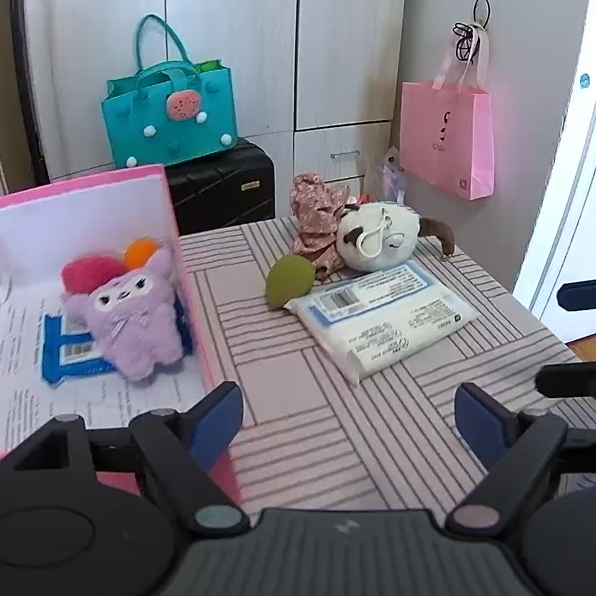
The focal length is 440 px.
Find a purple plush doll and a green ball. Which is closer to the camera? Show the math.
Purple plush doll: pixel (130, 313), depth ~ 29.8 cm
Green ball: pixel (290, 279), depth ~ 38.5 cm
Depths: 29.8 < 38.5
Answer: purple plush doll
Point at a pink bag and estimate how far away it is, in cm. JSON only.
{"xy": [448, 149], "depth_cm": 103.8}
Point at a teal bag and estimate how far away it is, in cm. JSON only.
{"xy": [166, 114], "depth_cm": 84.2}
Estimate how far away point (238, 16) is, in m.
0.939
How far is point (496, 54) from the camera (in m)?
0.896
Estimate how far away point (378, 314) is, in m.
0.369
